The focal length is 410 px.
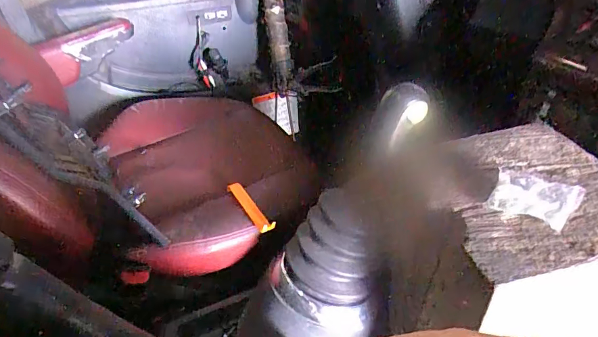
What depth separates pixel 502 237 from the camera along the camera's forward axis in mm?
392

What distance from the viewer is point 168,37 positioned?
1.087 m

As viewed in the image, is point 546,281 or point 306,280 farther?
point 306,280

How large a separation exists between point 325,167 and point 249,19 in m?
0.569

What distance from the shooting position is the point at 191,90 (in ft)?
3.872

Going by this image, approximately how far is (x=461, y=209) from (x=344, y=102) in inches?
33.37

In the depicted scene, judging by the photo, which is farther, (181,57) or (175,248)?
(181,57)

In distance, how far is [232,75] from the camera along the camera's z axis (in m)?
1.205

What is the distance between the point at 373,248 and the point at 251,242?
211 mm

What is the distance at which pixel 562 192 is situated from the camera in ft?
1.348

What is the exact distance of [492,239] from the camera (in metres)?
0.391

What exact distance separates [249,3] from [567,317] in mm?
988

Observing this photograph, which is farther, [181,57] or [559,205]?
[181,57]

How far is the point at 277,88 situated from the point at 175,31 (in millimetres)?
337

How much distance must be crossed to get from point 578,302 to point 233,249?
42.1 cm

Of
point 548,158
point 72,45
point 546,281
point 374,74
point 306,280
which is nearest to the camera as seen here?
point 546,281

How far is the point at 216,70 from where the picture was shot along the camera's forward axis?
1168 millimetres

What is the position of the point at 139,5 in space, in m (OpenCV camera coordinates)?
(-0.409, -0.417, 0.993)

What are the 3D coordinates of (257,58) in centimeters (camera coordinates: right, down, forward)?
(-14.0, -36.4, 132.1)

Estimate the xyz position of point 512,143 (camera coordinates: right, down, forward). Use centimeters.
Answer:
(24.8, -3.0, 49.7)

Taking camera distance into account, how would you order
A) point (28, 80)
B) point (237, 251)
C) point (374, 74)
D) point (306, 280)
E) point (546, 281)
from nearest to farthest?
1. point (546, 281)
2. point (306, 280)
3. point (237, 251)
4. point (28, 80)
5. point (374, 74)

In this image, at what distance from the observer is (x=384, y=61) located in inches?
41.78

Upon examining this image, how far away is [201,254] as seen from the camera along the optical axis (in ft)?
2.000
